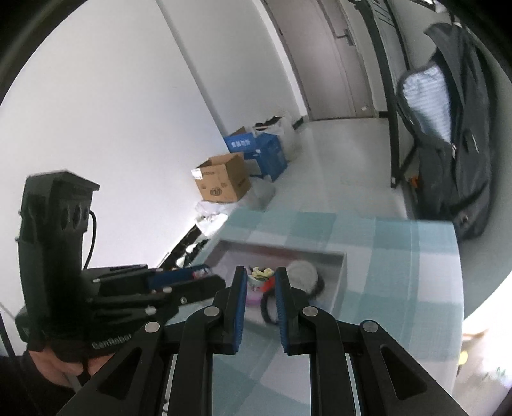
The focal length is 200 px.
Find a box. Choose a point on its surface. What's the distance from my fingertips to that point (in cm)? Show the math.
Where the fingertips would meet: pixel (263, 276), depth ≈ 12.9 cm
Box: pixel (221, 178), depth ≈ 98.2 cm
Ahead = object depth - fingertip depth = 98.2 - 12.9 = 85.3 cm
Right of the fingertips ≈ -20.7 cm
Down from the fingertips ≈ -26.0 cm
Total distance = √(ahead² + right² + down²) = √(85.3² + (-20.7)² + (-26.0)²) = 91.5 cm
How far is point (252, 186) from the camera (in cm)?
114.5
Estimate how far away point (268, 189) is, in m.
1.19
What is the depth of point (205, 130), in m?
1.13
